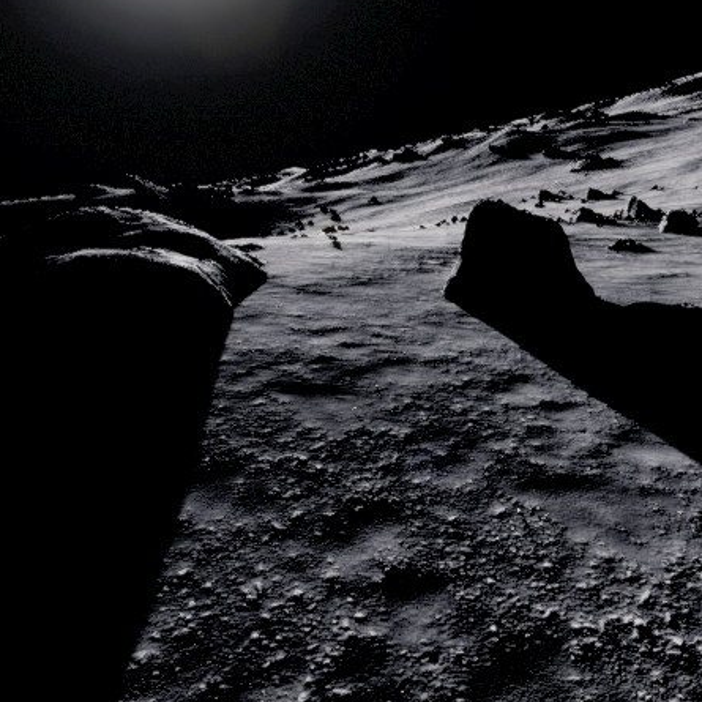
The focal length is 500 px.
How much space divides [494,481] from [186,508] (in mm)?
3776

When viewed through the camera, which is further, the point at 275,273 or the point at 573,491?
the point at 275,273

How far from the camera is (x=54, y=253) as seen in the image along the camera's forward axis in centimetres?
1319

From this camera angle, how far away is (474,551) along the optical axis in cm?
537

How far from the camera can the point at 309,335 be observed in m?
10.9

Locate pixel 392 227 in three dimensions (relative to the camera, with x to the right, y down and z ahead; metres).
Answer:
(5.25, -15.60, 63.21)

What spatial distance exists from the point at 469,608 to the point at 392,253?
16760mm

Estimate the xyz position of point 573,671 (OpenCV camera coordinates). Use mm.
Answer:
(1830, 2624, 4150)

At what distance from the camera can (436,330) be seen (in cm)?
1114

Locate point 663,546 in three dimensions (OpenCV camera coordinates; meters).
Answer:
(3.27, 2.04, 5.20)

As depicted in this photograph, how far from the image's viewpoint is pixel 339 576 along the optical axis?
5195 mm

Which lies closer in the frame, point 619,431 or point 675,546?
point 675,546

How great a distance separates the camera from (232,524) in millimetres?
5928

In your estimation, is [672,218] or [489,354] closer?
[489,354]

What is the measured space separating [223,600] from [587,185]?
245ft

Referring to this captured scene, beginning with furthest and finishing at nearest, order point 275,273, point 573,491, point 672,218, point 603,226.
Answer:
point 603,226, point 672,218, point 275,273, point 573,491

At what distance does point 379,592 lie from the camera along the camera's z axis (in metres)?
5.00

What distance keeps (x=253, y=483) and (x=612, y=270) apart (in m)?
15.2

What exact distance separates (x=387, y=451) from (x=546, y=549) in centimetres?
240

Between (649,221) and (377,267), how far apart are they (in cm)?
2302

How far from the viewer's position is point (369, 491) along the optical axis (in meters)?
6.29

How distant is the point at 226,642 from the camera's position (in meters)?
4.66

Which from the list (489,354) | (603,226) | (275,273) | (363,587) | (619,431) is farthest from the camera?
(603,226)
